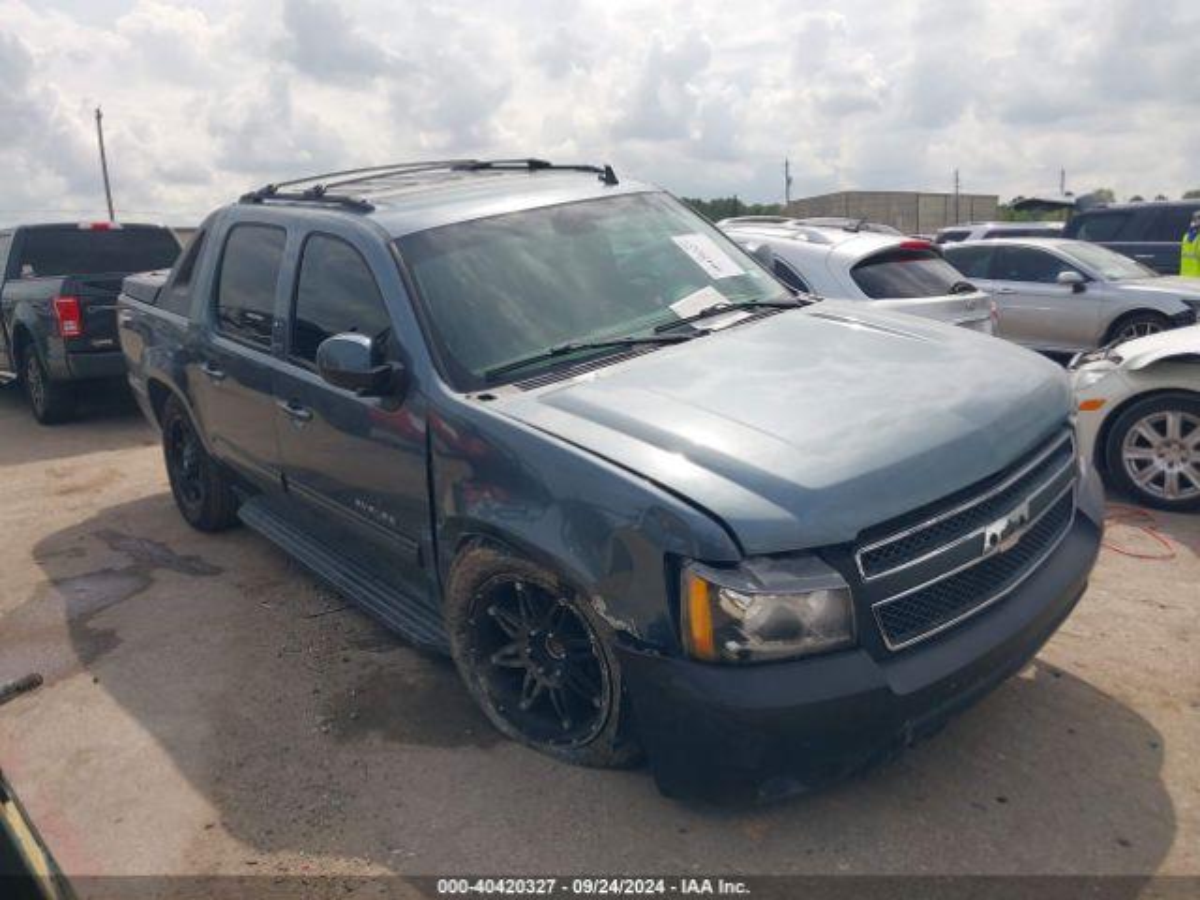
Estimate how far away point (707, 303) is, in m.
3.80
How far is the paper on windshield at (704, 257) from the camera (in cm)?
414.5
